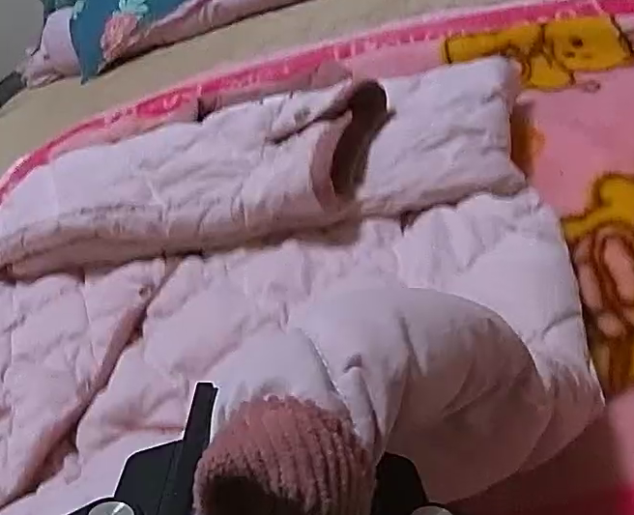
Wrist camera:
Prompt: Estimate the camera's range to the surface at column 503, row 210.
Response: It's roughly 345 millimeters from the lens.

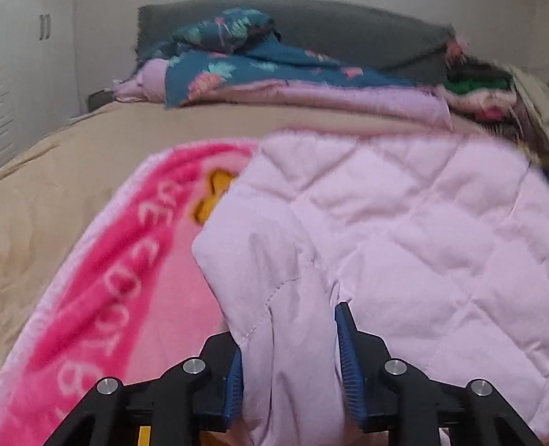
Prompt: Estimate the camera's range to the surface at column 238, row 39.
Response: It's roughly 1114 millimeters from the lens.

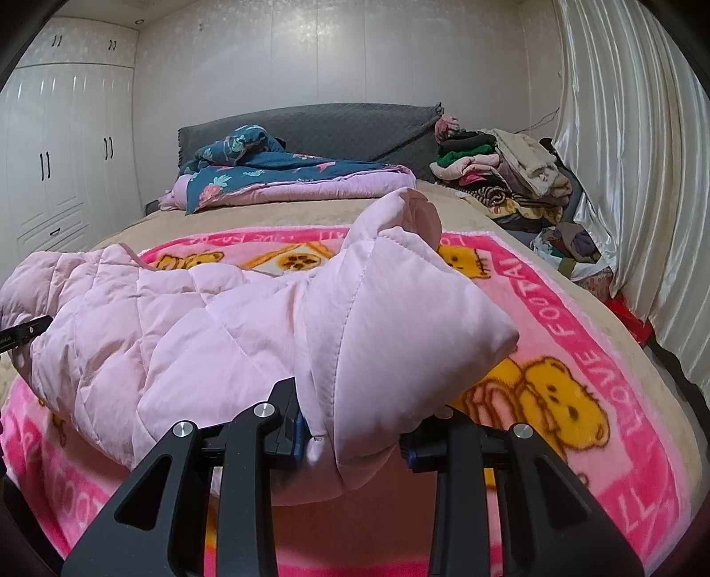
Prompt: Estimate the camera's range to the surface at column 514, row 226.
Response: It's roughly 1413 millimeters from the lens.

